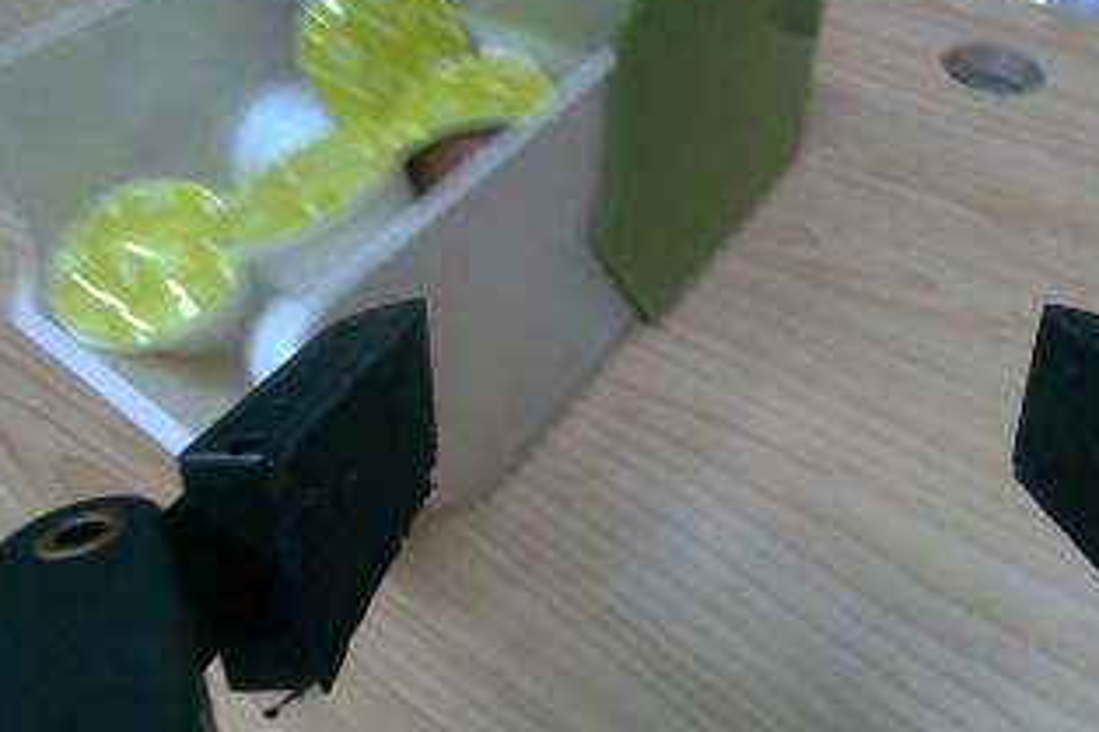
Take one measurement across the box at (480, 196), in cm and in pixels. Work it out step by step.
Actual span ≈ 23.8 cm
Endpoints: (5, 196), (757, 196)
Span in pixels = 757 − 5 = 752 px
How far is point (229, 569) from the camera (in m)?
0.064
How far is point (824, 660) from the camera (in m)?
0.200
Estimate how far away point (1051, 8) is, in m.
0.431
